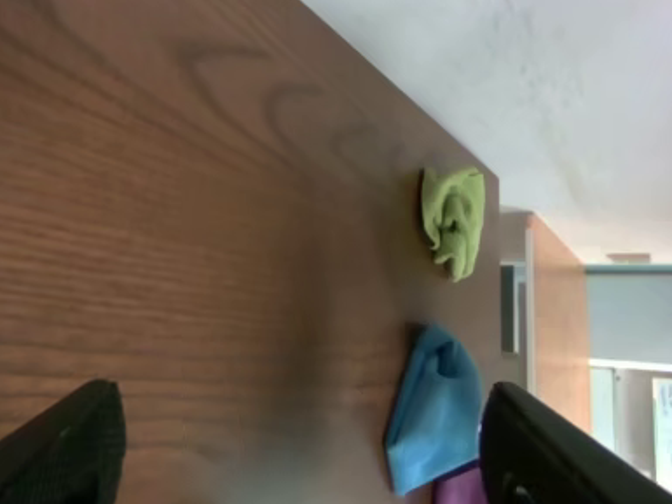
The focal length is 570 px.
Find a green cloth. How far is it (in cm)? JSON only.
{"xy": [454, 194], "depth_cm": 71.3}
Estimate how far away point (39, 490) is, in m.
0.070
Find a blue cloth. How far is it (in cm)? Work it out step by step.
Pixel: (435, 421)
Edges: (429, 482), (439, 327)
Size in the image = √((439 − 429)² + (482 − 327)²) = 155 px
Actual size ≈ 16.5 cm
Distance from the camera = focal length × actual size / size in the image = 570 × 16.5 / 155 = 60.7 cm
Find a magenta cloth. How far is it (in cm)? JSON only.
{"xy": [458, 489], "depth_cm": 69.7}
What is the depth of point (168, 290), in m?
0.332
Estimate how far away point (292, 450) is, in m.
0.439
